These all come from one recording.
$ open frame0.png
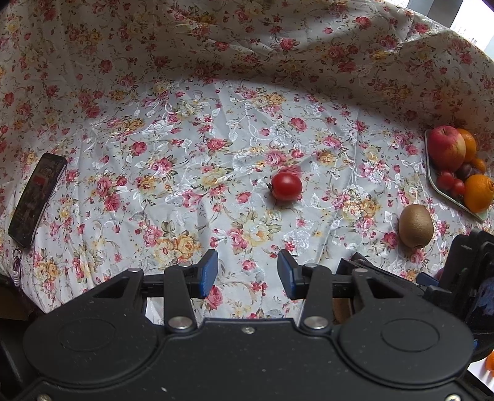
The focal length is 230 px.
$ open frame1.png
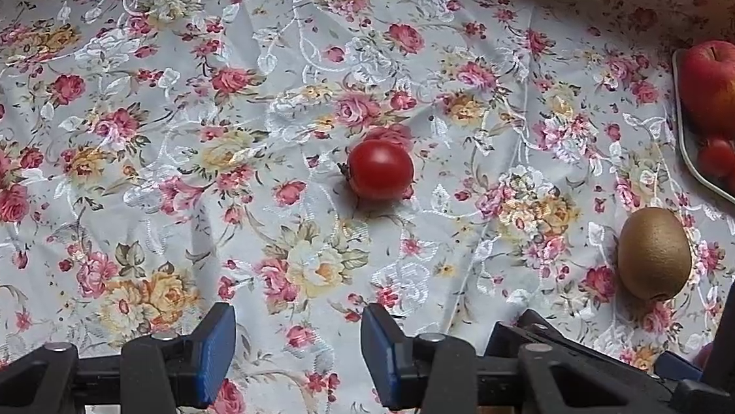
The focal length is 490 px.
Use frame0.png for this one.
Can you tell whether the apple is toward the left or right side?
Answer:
Right.
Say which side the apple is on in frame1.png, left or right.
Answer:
Right.
